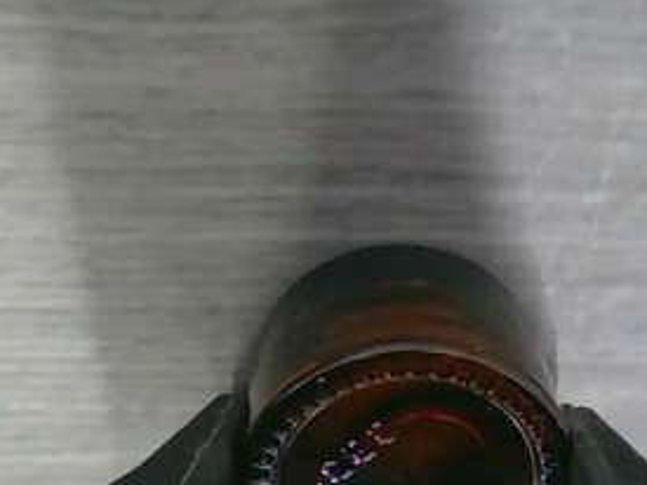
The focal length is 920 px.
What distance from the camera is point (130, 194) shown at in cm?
13.7

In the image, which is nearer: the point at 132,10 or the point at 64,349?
the point at 132,10

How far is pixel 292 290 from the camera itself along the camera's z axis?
142 mm

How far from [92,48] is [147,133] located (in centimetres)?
1.3

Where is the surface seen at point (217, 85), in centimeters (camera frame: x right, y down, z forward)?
(-1.4, -2.1, 13.1)

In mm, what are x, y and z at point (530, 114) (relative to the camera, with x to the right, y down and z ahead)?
(30, -18, 133)

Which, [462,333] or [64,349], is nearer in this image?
[462,333]

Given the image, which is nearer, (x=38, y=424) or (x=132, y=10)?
(x=132, y=10)

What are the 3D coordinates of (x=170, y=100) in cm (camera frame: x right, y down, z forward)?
(-2.1, -1.9, 13.2)

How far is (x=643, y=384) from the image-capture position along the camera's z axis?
5.99 inches

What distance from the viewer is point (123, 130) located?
0.134m

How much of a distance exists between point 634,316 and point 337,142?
57mm

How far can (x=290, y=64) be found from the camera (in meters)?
0.130

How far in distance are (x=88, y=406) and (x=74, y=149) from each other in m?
0.043

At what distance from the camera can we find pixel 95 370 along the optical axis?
150 millimetres

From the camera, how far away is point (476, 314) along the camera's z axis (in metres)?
0.127

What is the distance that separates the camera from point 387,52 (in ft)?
0.424

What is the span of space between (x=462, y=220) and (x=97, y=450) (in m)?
0.072

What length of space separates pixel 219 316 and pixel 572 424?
5.6cm

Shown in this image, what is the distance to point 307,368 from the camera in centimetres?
12.0
